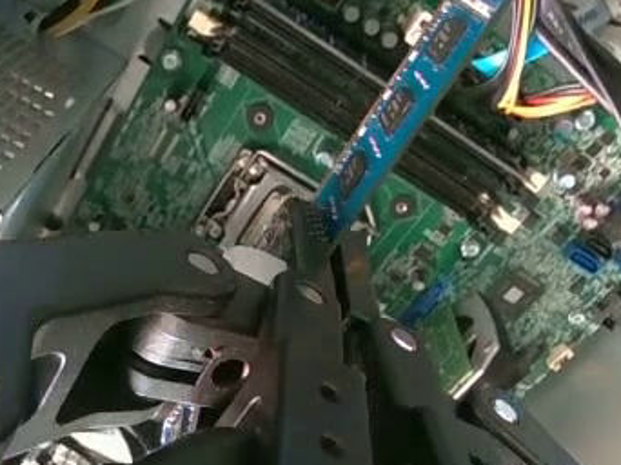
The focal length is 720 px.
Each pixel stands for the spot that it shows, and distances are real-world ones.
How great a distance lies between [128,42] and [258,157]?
7.3 centimetres

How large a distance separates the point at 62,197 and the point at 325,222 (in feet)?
0.685

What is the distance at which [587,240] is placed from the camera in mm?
329

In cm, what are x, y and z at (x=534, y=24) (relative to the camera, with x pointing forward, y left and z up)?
(24.8, -7.3, 6.8)

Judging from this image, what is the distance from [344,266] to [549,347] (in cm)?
24.6

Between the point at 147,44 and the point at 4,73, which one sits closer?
the point at 4,73

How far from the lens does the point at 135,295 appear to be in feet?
0.329

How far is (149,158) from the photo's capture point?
319mm

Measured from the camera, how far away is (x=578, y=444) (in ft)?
1.101

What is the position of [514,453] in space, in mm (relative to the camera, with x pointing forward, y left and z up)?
(114, -32, -35)

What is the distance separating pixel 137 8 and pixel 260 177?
0.086 meters

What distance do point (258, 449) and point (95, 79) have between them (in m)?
0.219

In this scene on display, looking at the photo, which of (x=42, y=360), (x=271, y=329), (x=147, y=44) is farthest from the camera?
(x=147, y=44)

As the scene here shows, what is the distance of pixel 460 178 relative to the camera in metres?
0.318

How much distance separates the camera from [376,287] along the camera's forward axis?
349mm

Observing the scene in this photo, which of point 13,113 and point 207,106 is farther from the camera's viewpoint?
point 207,106

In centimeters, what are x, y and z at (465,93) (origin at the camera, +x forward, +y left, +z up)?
(27.9, -5.8, 5.2)

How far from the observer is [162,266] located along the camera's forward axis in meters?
0.110

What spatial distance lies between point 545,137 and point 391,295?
0.099 metres

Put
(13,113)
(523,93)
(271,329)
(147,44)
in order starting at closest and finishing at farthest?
1. (271,329)
2. (13,113)
3. (523,93)
4. (147,44)

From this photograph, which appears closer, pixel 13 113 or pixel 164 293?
pixel 164 293

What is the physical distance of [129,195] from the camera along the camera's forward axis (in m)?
0.327

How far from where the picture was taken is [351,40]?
0.290 meters
